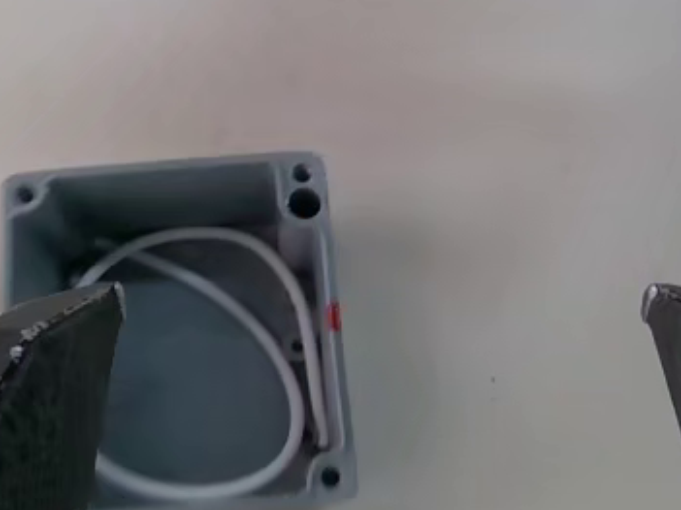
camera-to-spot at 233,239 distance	191 mm.
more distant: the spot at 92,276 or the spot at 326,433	The spot at 92,276.
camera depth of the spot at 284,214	165 mm.
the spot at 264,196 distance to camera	178 mm.
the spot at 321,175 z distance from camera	160 mm.
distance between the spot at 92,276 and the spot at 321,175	69 mm.
